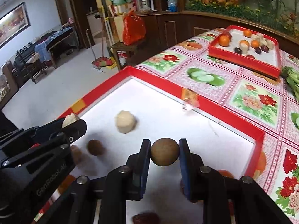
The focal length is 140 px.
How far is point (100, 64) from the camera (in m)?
1.953
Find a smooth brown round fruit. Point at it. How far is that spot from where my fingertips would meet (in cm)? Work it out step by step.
Where the fingertips would meet: at (164, 147), depth ≈ 12.9 cm
Smooth brown round fruit: at (165, 152), depth ≈ 10.1 cm
Ahead = object depth - fingertip depth = 10.1 - 12.9 = -2.8 cm
Right of the fingertips ≈ 0.0 cm
Down from the fingertips ≈ -0.4 cm
Distance = √(ahead² + right² + down²) = √((-2.8)² + 0.0² + (-0.4)²) = 2.8 cm
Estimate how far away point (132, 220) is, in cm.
10.0
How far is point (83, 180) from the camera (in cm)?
6.3
